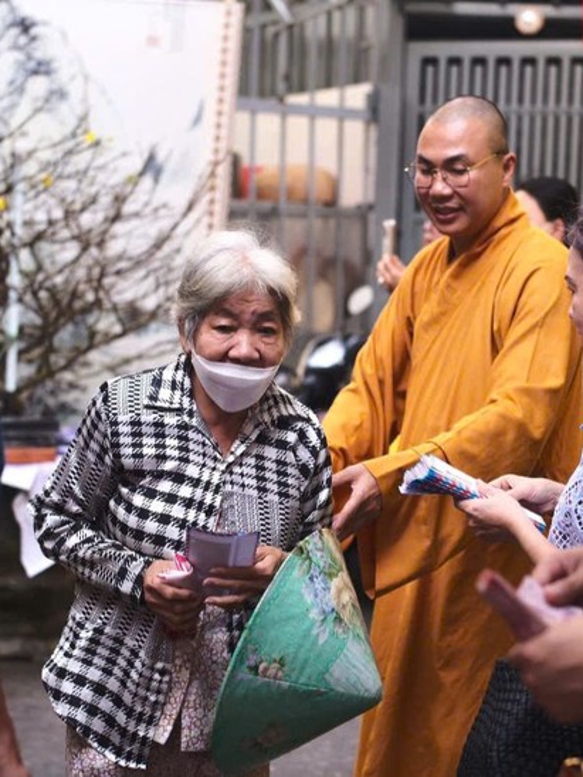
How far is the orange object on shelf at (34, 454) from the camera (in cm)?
653.9
